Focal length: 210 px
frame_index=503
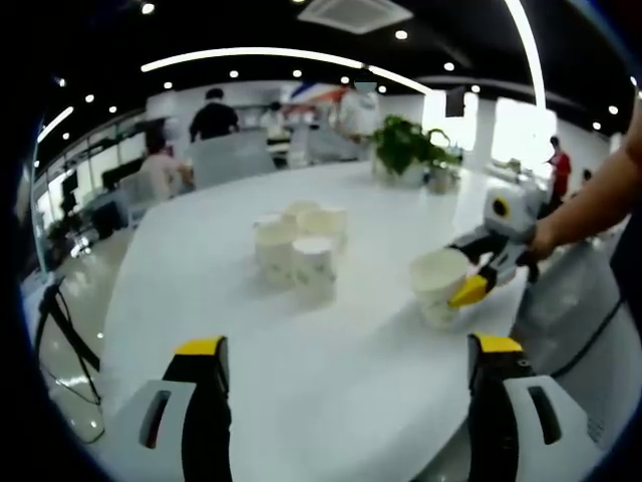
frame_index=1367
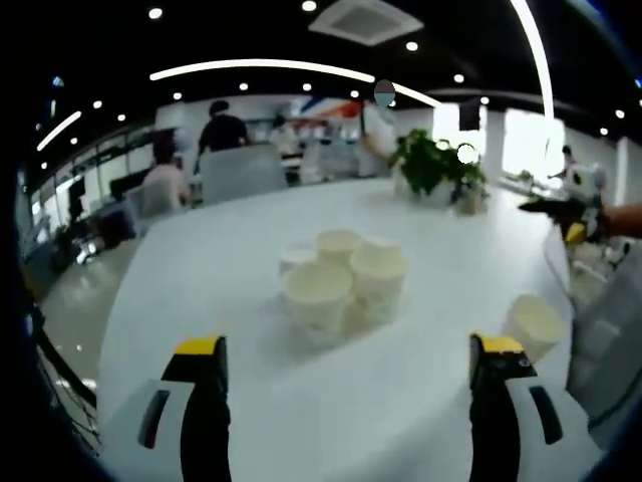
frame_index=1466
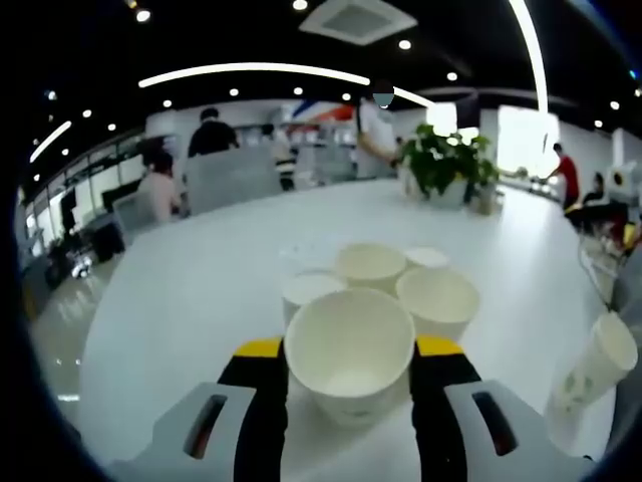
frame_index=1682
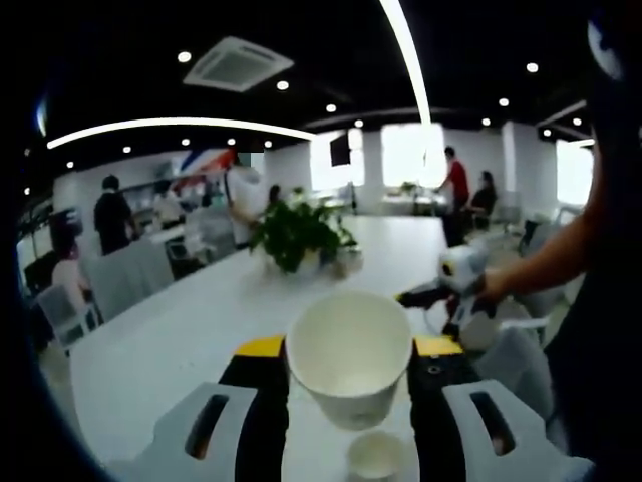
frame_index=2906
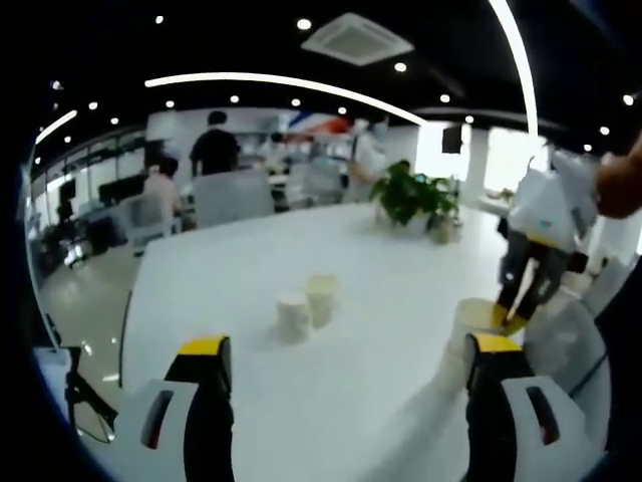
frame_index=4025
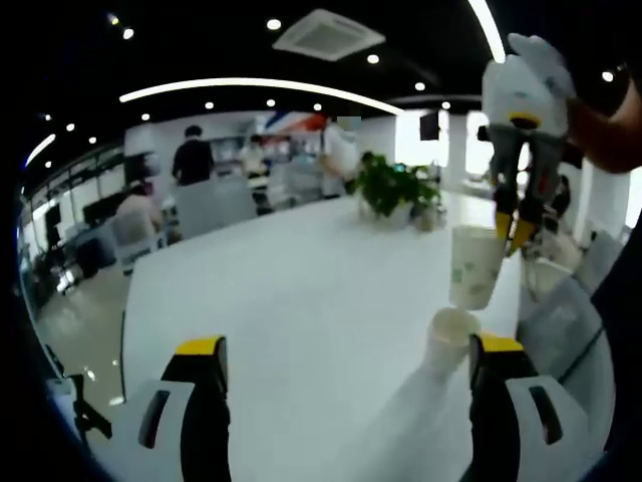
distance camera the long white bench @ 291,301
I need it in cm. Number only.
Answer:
46.2
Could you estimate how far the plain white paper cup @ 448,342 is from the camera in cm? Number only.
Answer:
22.2
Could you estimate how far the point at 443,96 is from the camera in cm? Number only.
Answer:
343.5
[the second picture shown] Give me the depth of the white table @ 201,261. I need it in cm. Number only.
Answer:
40.3
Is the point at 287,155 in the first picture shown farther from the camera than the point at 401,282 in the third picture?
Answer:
Yep
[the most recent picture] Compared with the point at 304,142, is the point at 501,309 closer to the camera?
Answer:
Yep
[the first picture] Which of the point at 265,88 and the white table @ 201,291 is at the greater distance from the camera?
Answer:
point at 265,88
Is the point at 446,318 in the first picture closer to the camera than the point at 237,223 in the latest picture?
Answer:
Yep
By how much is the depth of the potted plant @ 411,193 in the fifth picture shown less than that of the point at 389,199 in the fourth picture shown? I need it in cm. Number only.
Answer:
262.1
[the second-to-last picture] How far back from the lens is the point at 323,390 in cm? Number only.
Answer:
26.4
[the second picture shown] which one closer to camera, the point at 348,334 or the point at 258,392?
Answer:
point at 258,392
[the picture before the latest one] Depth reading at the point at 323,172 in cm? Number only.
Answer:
283.5
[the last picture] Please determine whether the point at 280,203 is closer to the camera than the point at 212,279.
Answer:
Nope
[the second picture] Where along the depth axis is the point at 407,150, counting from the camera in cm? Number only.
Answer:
73.2
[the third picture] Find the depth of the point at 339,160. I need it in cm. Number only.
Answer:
267.5
